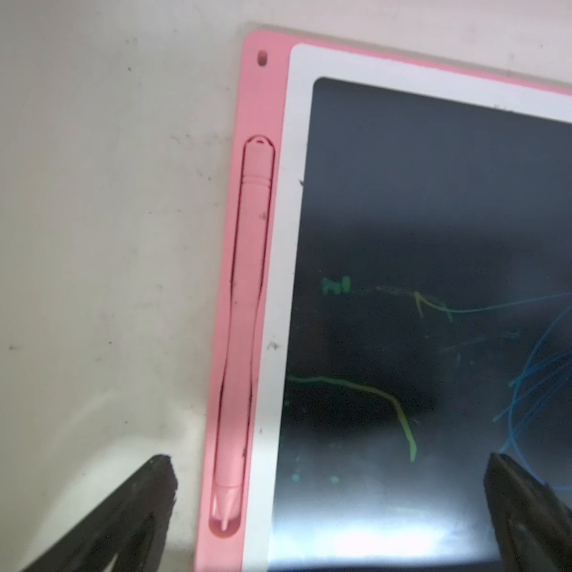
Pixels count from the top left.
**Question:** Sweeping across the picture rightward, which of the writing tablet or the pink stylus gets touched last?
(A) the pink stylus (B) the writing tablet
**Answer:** (B)

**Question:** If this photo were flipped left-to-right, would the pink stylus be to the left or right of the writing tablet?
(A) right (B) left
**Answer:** (A)

